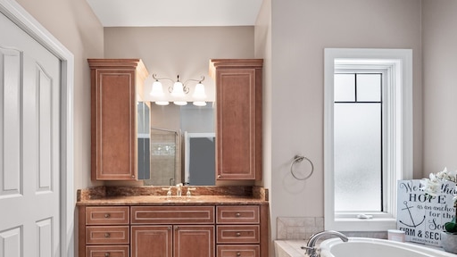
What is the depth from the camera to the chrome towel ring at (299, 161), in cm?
250.0
